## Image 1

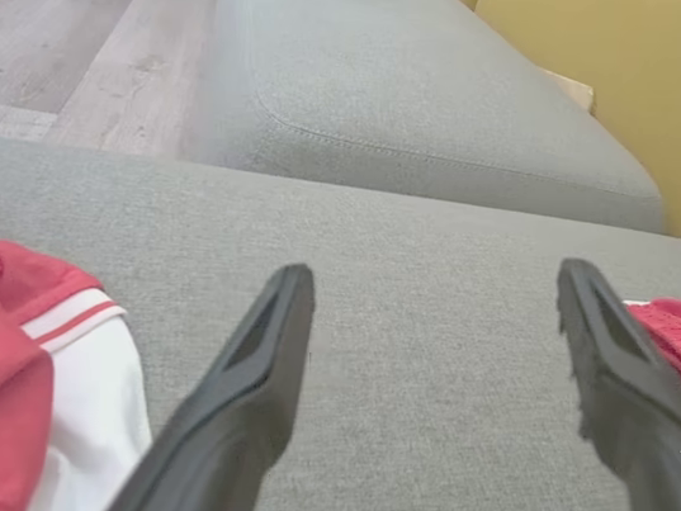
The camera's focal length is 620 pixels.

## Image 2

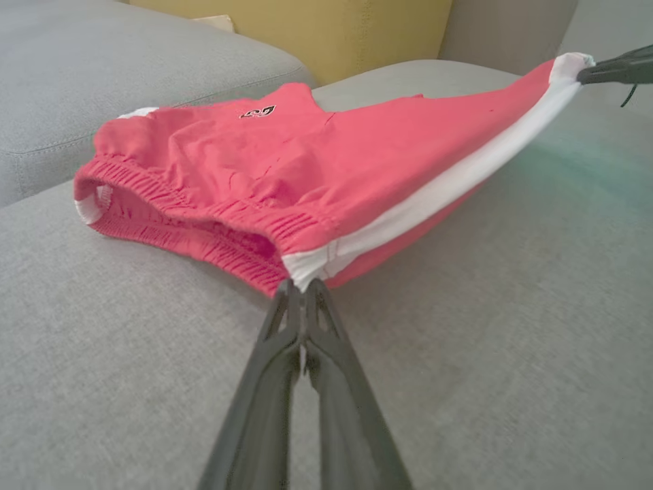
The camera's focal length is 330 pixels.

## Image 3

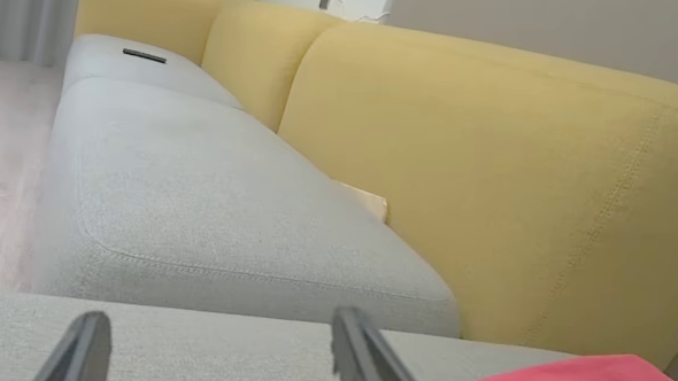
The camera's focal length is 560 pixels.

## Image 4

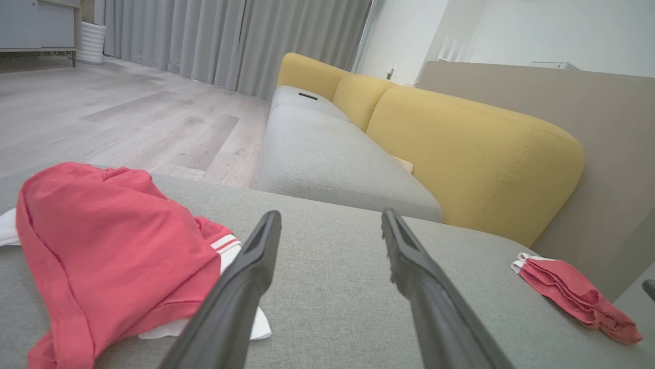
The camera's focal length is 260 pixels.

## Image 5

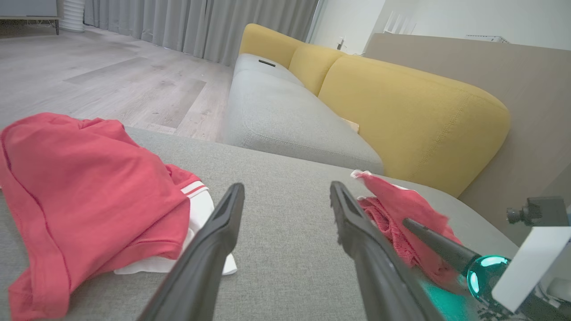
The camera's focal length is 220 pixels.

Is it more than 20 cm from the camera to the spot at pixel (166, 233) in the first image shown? Yes.
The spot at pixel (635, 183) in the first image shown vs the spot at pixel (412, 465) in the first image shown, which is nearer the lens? That would be the spot at pixel (412, 465) in the first image shown.
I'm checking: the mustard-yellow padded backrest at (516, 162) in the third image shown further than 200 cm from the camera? No.
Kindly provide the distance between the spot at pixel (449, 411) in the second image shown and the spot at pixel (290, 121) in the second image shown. Somewhere around 25.9 cm.
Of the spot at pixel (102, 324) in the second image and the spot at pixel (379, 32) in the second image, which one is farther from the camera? The spot at pixel (379, 32) in the second image is the more distant one.
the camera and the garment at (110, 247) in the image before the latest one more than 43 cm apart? No.
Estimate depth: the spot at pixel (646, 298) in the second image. Approximately 20.7 cm.
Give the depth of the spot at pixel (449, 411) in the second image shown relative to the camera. Approximately 14.3 cm.
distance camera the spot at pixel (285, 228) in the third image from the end Its depth is about 75.8 cm.
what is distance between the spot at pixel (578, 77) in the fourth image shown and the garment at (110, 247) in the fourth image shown Around 130.4 cm.
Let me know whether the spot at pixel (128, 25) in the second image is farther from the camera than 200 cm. No.
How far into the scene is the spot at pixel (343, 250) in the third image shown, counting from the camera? Approximately 77.5 cm.
